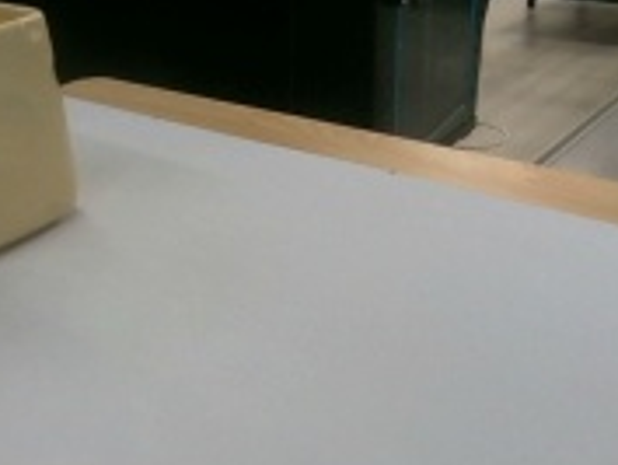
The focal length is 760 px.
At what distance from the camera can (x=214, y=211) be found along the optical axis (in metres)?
0.43

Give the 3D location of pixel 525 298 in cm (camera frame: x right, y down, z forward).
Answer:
(9.7, 3.0, 34.4)

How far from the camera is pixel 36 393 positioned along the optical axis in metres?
0.29

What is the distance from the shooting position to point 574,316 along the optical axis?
0.33 metres

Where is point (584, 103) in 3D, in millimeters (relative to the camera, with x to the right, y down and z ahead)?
(955, -443, 2731)

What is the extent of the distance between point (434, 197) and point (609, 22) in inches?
143.06

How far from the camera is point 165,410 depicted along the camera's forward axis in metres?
0.28

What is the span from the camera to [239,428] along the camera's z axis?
0.27 m

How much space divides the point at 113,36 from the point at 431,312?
1.13m

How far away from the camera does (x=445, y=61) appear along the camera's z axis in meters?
2.01

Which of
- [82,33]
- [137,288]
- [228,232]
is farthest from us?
[82,33]

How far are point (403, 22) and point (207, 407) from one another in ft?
5.16

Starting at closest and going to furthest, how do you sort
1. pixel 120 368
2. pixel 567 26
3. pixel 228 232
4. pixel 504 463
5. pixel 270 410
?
pixel 504 463
pixel 270 410
pixel 120 368
pixel 228 232
pixel 567 26

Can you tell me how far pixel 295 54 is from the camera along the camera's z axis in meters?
1.56

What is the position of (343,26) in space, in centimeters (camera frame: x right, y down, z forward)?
(6.7, -40.9, 156.7)

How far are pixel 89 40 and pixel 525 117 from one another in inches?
68.07

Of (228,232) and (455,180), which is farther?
(455,180)

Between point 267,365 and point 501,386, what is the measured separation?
9.2 centimetres

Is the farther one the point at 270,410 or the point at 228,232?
the point at 228,232

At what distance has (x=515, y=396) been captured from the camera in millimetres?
284

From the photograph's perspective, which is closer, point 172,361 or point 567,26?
point 172,361

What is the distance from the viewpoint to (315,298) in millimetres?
350

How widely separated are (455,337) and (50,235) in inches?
9.03
